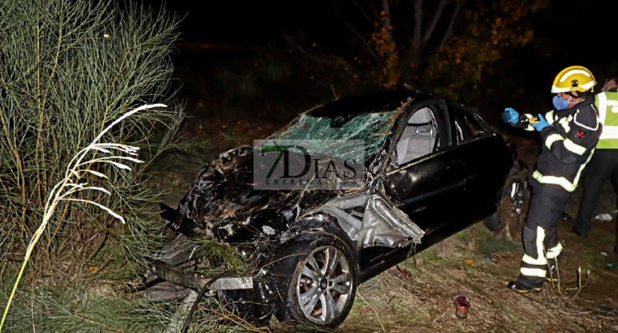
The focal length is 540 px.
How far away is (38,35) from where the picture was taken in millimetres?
3896

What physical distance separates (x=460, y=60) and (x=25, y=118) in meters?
7.50

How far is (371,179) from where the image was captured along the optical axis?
4359 mm

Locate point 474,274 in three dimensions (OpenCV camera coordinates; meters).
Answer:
(1.67, 1.08, 5.46)

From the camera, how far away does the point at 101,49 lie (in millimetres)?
4324

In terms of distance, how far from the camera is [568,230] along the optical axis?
6973 millimetres

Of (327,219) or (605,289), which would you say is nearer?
(327,219)

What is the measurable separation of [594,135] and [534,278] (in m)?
1.40

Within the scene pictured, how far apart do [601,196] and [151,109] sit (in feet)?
22.7

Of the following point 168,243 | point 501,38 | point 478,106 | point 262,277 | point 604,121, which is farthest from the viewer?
point 478,106

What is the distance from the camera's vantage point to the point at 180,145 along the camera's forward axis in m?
5.04

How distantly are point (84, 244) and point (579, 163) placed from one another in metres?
4.32

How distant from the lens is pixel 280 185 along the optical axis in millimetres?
4441

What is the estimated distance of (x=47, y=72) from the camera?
13.2 ft

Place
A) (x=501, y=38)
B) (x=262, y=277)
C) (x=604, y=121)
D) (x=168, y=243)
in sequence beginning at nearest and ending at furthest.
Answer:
(x=262, y=277), (x=168, y=243), (x=604, y=121), (x=501, y=38)

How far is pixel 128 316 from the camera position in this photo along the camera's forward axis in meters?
3.65

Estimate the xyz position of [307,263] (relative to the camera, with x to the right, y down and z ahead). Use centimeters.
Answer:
(-1, 71, 399)

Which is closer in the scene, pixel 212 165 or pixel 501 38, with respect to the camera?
pixel 212 165

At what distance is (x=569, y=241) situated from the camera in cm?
656

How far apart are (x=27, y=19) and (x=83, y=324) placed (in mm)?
2159

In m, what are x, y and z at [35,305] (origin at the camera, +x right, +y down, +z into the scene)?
(-1.84, 0.94, 3.66)

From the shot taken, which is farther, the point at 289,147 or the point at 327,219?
the point at 289,147

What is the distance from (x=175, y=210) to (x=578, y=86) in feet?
12.2
